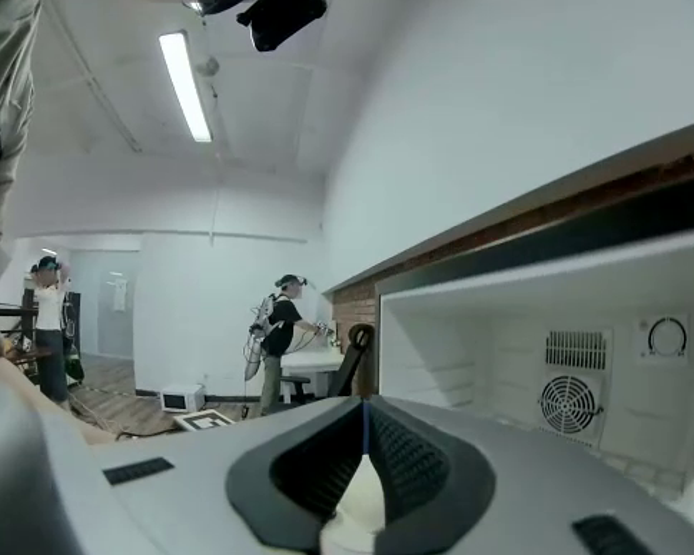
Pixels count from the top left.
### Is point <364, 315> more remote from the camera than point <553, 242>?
Yes

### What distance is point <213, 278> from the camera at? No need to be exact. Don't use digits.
Two hundred forty-seven centimetres

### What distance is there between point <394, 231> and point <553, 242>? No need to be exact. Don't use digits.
Eighty-four centimetres

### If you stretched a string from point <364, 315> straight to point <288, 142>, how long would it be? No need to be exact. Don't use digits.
Two hundred thirty-three centimetres

